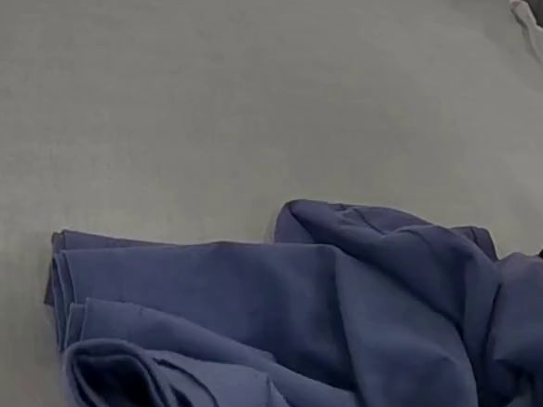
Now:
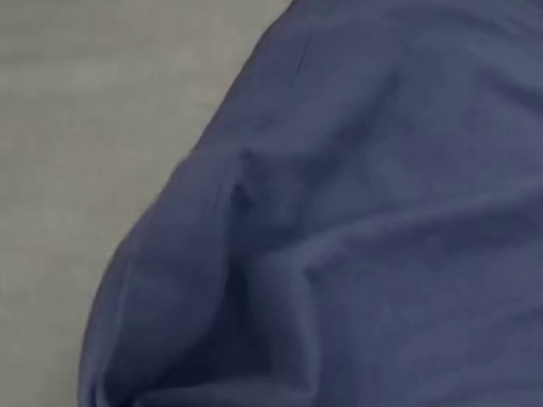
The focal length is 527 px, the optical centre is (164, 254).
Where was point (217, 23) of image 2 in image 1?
out of view
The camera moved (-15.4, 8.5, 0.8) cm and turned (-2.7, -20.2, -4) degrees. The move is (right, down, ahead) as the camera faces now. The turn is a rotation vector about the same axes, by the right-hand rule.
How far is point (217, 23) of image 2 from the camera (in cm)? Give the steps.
In image 1: out of view, so can't triangulate
Depth ≈ 25.1 cm
